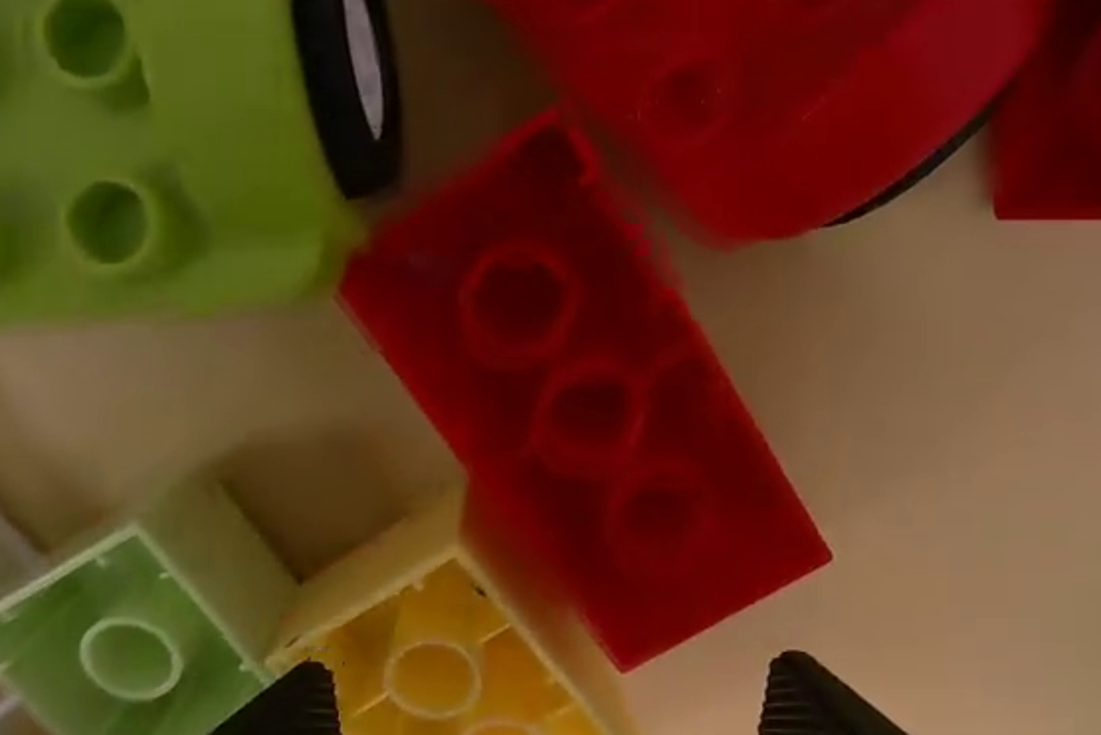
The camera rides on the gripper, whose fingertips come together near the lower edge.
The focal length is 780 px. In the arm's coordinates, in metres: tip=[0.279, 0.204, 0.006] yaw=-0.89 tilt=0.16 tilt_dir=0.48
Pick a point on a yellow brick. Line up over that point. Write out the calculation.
Yellow brick: at (470, 700)
Going straight down, the gripper lands at: (550, 650)
Offset right in the image ≈ -0.011 m
Offset up in the image ≈ -0.009 m
Image right, in the arm's axes = (cos(yaw), sin(yaw)) = (cos(-0.89), sin(-0.89)) = (0.629, -0.777)
Image up, in the arm's axes = (-sin(yaw), cos(yaw)) = (0.777, 0.629)
Move = offset right × image right + offset up × image up = -0.011 × (0.629, -0.777) + (-0.009) × (0.777, 0.629) = (-0.014, 0.003) m
New position = tip + move = (0.279, 0.204) + (-0.014, 0.003) = (0.265, 0.207) m
Length of the move = √((-0.014)² + 0.003²) = 0.014 m
Lined up before the move (within 0.02 m)? 0.014 < 0.02, so yes
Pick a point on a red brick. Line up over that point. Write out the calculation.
Red brick: at (583, 405)
Going straight down, the gripper lands at: (550, 650)
Offset right in the image ≈ 0.004 m
Offset up in the image ≈ 0.034 m
Image right, in the arm's axes = (cos(yaw), sin(yaw)) = (cos(-0.89), sin(-0.89)) = (0.629, -0.777)
Image up, in the arm's axes = (-sin(yaw), cos(yaw)) = (0.777, 0.629)
Move = offset right × image right + offset up × image up = 0.004 × (0.629, -0.777) + 0.034 × (0.777, 0.629) = (0.029, 0.018) m
New position = tip + move = (0.279, 0.204) + (0.029, 0.018) = (0.308, 0.222) m
Length of the move = √(0.029² + 0.018²) = 0.034 m
Lined up before the move (within 0.02 m)? 0.034 ≥ 0.02, so no
